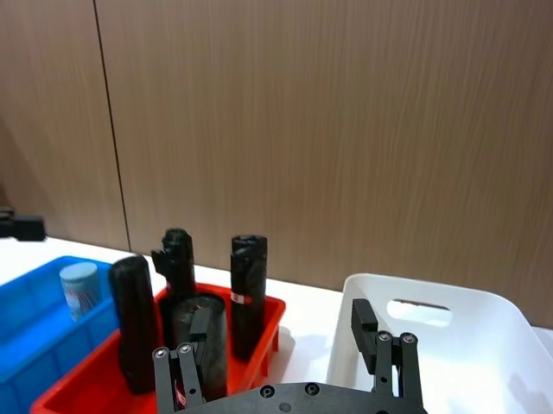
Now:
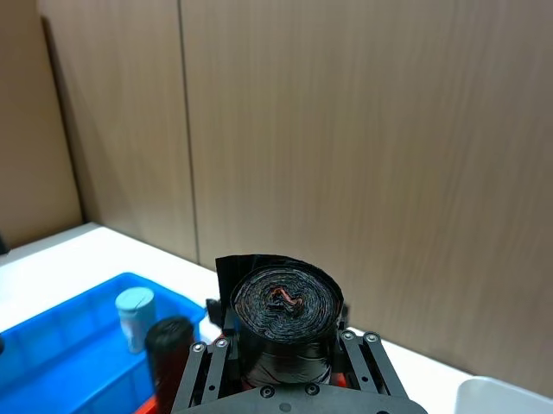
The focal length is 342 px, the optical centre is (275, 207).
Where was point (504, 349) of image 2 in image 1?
[383, 270]
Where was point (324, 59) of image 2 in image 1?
[231, 59]
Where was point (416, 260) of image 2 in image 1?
[316, 213]
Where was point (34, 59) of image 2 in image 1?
out of view
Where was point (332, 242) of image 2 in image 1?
[250, 210]
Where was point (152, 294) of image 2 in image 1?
[96, 266]
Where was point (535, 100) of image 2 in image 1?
[377, 85]
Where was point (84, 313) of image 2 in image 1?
[24, 295]
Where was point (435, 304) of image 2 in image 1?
[334, 246]
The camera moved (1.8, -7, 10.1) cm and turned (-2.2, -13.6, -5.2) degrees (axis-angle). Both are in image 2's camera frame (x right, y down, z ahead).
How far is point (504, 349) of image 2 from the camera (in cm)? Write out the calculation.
Match in image 1: (383, 270)
Lens distortion: small
Corrected for the turn = (383, 270) rotated by (2.2, 13.6, 5.2) degrees = (474, 277)
Parallax in y = 277 - 349 = -72 px
Pixels from centre = 277 - 207 = 70 px
Depth = (focal length × move down - pixels from centre × move ahead) / parallax = (342 × (-7) - 70 × 10.1) / (-72) = (-2394 - 707) / (-72) = -3101 / (-72) = 43.1 cm
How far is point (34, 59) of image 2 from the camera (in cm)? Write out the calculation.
Match in image 1: out of view, so can't triangulate
Depth by eye ≈ 70.2 cm
